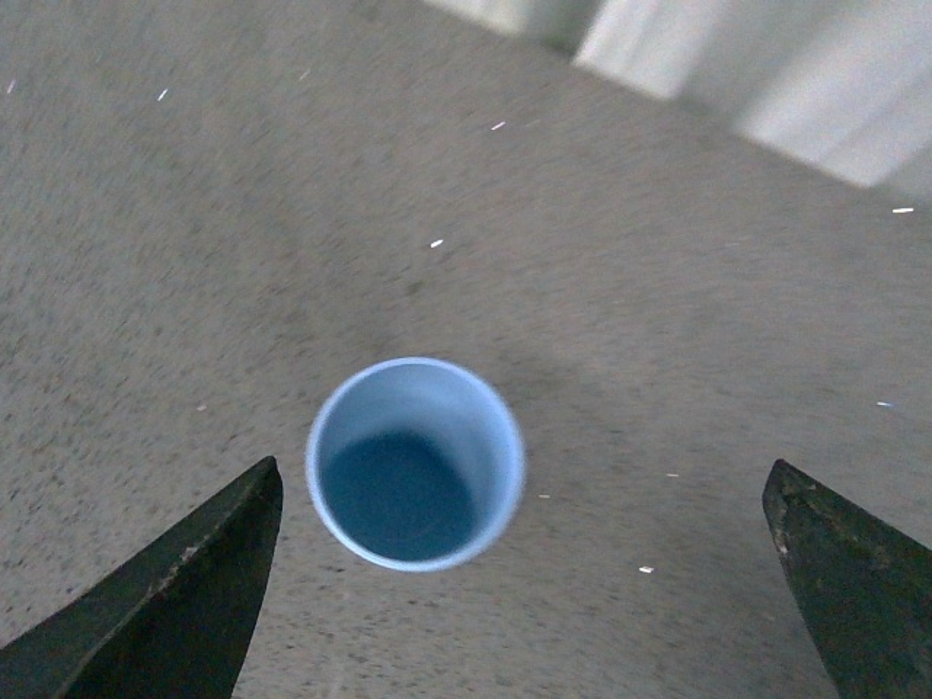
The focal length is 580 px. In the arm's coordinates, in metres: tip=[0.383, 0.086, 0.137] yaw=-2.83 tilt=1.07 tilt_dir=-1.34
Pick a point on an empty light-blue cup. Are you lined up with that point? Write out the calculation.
Empty light-blue cup: at (415, 463)
Going straight down, the gripper lands at: (406, 623)
Error right in the image ≈ -0.001 m
Error up in the image ≈ 0.079 m
Image right, in the arm's axes = (cos(yaw), sin(yaw)) = (cos(-2.83), sin(-2.83)) = (-0.952, -0.307)
Image up, in the arm's axes = (-sin(yaw), cos(yaw)) = (0.307, -0.952)
Move = error right * image right + error up * image up = -0.001 * (-0.952, -0.307) + 0.079 * (0.307, -0.952) = (0.025, -0.075) m
Goal = tip + move = (0.383, 0.086) + (0.025, -0.075) = (0.408, 0.011) m
Distance to move = sqrt(0.025^2 + (-0.075)^2) = 0.079 m
Lined up (within 0.02 m)? 0.079 >= 0.02, so no
